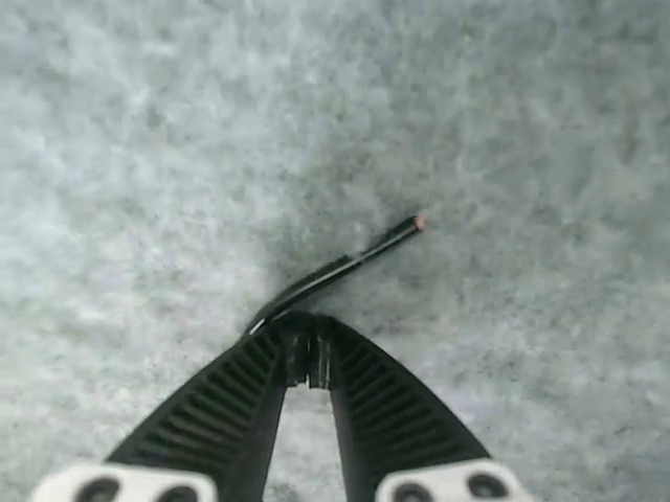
<question>What is the depth value of the spot at pixel <403, 348> in cm?</question>
<answer>11.9 centimeters</answer>
<question>What's the distance between the spot at pixel <361, 265> and the spot at pixel <403, 348> in cm?</question>
<answer>2.8 centimeters</answer>
<question>From this vantage point, how far off is the spot at pixel <361, 265> in cm?</question>
<answer>10.6 centimeters</answer>
<question>What's the z-distance of the spot at pixel <219, 187> from the camera in cm?</question>
<answer>9.7 centimeters</answer>
<question>7 centimeters — is the spot at pixel <653, 118> closer than that to the camera? Yes or no?</question>
<answer>no</answer>
<question>Give me the depth of the spot at pixel <414, 238>. [cm]</question>
<answer>10.2 centimeters</answer>
<question>The spot at pixel <414, 238> to the spot at pixel <185, 19>, how far in cm?</question>
<answer>6.0 centimeters</answer>
<question>What's the camera's distance to the spot at pixel <185, 19> in cm?</question>
<answer>8.1 centimeters</answer>
